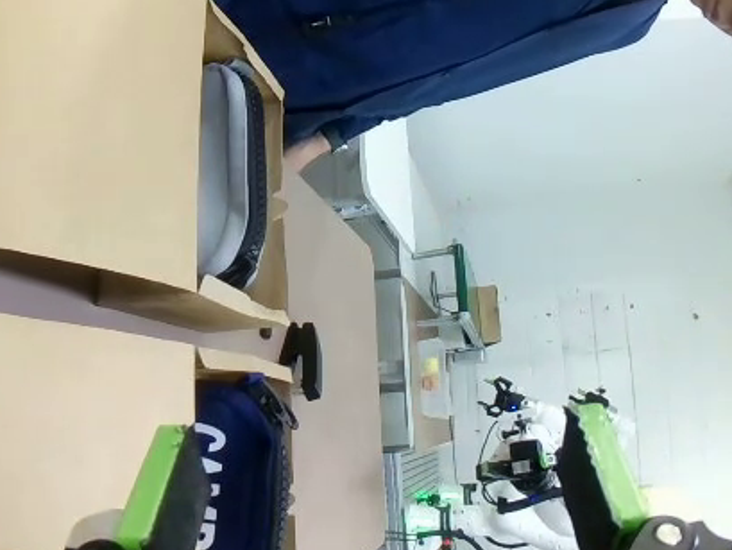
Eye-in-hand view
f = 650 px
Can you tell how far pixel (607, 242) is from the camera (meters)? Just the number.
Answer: 3.560
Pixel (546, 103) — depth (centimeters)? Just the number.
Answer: 293.6
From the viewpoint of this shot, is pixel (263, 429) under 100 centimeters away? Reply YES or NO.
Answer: YES
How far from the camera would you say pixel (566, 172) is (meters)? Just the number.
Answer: 3.499
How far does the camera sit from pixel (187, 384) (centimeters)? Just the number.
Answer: 40.2
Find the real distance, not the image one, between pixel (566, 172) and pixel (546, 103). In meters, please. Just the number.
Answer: 0.669
